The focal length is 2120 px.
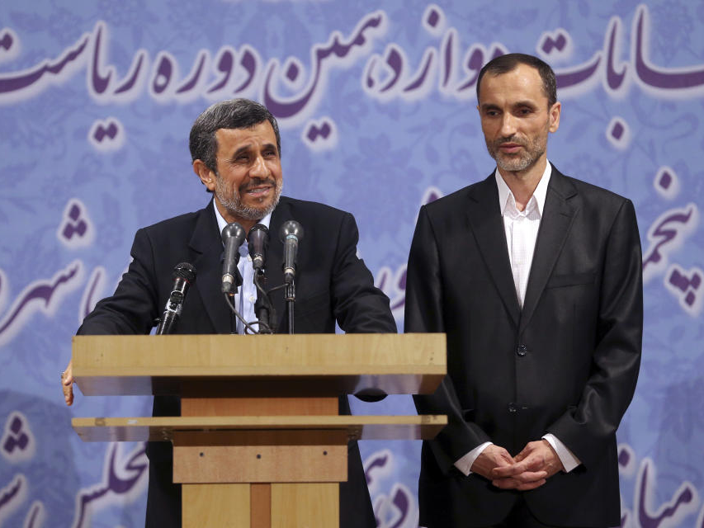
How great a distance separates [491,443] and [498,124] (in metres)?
0.90

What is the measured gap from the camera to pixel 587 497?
5140 millimetres

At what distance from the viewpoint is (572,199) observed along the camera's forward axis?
5566mm

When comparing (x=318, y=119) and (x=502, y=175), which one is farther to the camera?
(x=318, y=119)

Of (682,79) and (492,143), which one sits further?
(682,79)

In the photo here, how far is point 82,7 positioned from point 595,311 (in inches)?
127

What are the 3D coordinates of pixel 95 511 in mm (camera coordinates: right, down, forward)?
(-916, 882, 7556)

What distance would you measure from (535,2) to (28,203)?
6.57ft

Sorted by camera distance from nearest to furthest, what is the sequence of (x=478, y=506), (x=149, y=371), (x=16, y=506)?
(x=149, y=371) < (x=478, y=506) < (x=16, y=506)

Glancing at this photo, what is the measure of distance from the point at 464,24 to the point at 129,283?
266cm

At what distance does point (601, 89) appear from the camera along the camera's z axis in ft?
25.3

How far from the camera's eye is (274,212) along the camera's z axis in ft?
18.9

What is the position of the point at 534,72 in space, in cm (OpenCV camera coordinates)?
(48, -51, 561)

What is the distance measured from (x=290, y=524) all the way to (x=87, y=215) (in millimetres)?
3773

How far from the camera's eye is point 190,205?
7692 millimetres

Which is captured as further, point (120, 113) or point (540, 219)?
point (120, 113)

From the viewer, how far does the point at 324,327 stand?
18.0 feet

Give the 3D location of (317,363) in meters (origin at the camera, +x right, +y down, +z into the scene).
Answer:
(-0.06, 0.18, 3.93)

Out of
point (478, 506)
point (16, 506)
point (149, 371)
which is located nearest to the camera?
point (149, 371)

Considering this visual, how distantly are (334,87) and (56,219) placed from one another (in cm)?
112

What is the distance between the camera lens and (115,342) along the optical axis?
394 cm

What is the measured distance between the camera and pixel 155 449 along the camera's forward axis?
17.5 ft

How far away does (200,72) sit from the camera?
25.7 feet
